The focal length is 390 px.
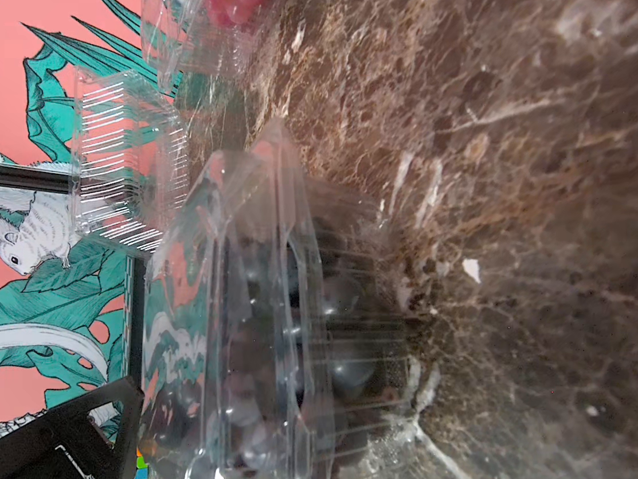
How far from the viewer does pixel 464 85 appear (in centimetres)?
14.4

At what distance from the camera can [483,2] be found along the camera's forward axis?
14.2 cm

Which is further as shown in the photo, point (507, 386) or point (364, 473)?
point (364, 473)

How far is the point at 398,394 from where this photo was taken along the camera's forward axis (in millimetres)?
146

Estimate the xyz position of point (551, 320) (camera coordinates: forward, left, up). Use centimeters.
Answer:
(11.2, -6.2, -2.1)

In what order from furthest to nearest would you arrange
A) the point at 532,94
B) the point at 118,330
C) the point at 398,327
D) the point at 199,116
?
the point at 118,330 → the point at 199,116 → the point at 398,327 → the point at 532,94

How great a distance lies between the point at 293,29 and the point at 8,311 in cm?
74.6

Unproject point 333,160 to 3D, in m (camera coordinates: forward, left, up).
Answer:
(0.205, -0.006, 0.036)

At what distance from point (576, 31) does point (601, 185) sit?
0.039m

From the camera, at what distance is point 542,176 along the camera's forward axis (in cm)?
11.9

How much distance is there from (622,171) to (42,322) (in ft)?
2.821

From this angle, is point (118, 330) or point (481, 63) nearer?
point (481, 63)

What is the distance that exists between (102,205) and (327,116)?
24.7cm

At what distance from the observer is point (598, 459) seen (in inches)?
3.88

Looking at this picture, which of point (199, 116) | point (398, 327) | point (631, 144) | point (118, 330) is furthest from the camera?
point (118, 330)

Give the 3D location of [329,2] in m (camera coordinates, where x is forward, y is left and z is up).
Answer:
(0.222, -0.004, 0.116)

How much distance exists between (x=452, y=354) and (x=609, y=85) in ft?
0.265

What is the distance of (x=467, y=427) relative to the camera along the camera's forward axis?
128 mm

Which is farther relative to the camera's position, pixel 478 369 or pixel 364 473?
pixel 364 473

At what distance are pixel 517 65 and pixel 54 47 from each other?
0.571 m

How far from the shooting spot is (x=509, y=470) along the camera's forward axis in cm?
11.5

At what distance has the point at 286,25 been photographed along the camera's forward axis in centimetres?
26.3

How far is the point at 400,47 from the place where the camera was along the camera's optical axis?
0.172 meters
